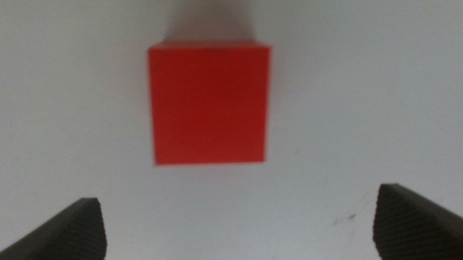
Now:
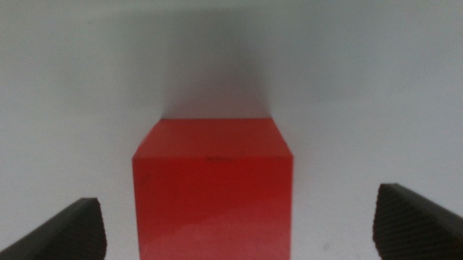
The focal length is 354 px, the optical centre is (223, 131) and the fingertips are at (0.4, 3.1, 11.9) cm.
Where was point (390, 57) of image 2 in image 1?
out of view
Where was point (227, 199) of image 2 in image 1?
[219, 84]
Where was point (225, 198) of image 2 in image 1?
[217, 84]
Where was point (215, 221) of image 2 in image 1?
[209, 106]
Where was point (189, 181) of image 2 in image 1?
[190, 68]
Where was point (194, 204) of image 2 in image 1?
[194, 87]
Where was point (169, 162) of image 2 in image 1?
[175, 52]
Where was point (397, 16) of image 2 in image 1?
out of view
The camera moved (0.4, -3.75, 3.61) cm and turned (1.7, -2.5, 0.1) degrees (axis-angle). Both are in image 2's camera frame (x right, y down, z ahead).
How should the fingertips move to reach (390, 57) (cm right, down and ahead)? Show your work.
Match in image 1: out of view, so can't triangulate
Depth by eye: about 15.0 cm
Right of the camera = (x - centre x) * depth / focal length = (390 - 223) * 15.0 / 354 = 7.1 cm
Down from the camera = (y - centre y) * depth / focal length = (57 - 131) * 15.0 / 354 = -3.1 cm
Offset = (right, down, depth) - fingertips = (7.1, -3.1, 15.0) - (0.4, 3.1, 11.9) = (6.7, -6.2, 3.1) cm
Between the fingers? no
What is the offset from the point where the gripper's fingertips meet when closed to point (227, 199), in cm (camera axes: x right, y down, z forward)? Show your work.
Match in image 1: (219, 84)
Lens distortion: small
Without the rotation = (219, 84) rotated by (-1.7, 2.5, -0.1) degrees = (234, 95)
Parallax in y = 95 - 199 = -104 px
Pixels from centre = 95 - 131 = -36 px
Depth = (focal length * move down - pixels from centre * move ahead) / parallax = (354 * (-3.75) - (-36) * 3.61) / (-104) = (-1327.5 - (-129.96)) / (-104) = -1197.54 / (-104) = 11.5 cm
Right of the camera = (x - centre x) * depth / focal length = (227 - 223) * 11.5 / 354 = 0.1 cm
Down from the camera = (y - centre y) * depth / focal length = (199 - 131) * 11.5 / 354 = 2.2 cm
Offset = (right, down, depth) - fingertips = (0.1, 2.2, 11.5) - (0.4, 3.1, 11.9) = (-0.3, -0.9, -0.4) cm
Between the fingers? maybe
